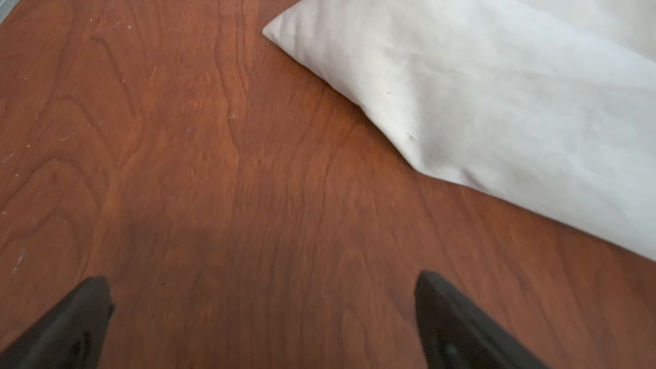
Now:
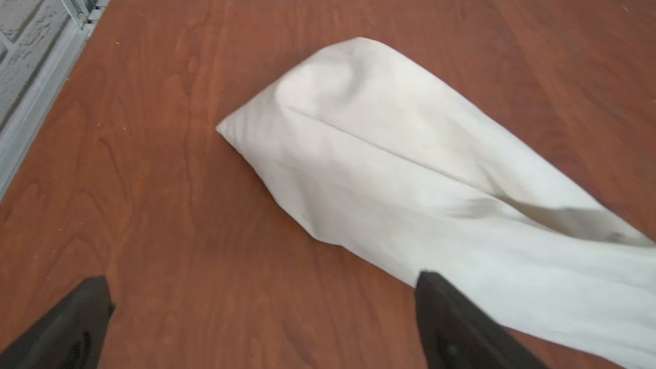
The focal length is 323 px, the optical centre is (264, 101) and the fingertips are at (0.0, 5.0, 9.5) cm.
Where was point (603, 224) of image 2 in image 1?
out of view
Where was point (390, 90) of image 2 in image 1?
out of view
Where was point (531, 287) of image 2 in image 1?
out of view
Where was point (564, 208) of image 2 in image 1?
out of view
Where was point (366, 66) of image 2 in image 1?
out of view
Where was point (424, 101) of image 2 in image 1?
out of view
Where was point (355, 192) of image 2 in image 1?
[540, 75]
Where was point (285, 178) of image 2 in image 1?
[393, 74]
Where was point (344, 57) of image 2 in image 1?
out of view
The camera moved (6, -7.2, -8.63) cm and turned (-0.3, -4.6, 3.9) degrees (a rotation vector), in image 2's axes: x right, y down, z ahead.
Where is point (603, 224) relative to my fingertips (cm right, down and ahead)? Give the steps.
Same point in image 1: out of view, so can't triangulate
Estimated depth ≈ 20.1 cm
Right of the camera ≈ 21.2 cm
Down from the camera ≈ 7.2 cm
Offset = (right, down, depth) - fingertips = (21.2, 7.2, 20.1) - (0.0, 5.0, 9.5) = (21.2, 2.2, 10.6) cm
Would the fingertips close on that exact spot? no
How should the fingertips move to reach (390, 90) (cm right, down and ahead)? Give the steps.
Same point in image 1: out of view, so can't triangulate
Estimated depth ≈ 24.4 cm
Right of the camera = (x - centre x) · depth / focal length = (390 - 264) · 24.4 / 323 = 9.5 cm
Down from the camera = (y - centre y) · depth / focal length = (90 - 101) · 24.4 / 323 = -0.8 cm
Offset = (right, down, depth) - fingertips = (9.5, -0.8, 24.4) - (0.0, 5.0, 9.5) = (9.5, -5.8, 14.9) cm
Would the fingertips close on that exact spot? no
